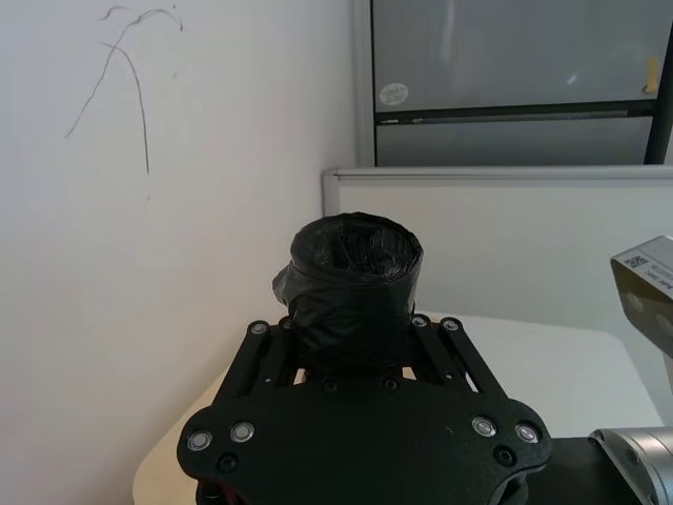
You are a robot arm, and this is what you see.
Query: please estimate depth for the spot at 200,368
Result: Around 50.3 cm.
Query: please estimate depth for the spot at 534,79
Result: Around 93.5 cm.
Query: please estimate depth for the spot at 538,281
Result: Around 79.2 cm.
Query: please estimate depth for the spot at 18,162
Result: Around 27.7 cm.
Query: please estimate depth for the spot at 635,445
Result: Around 20.9 cm.
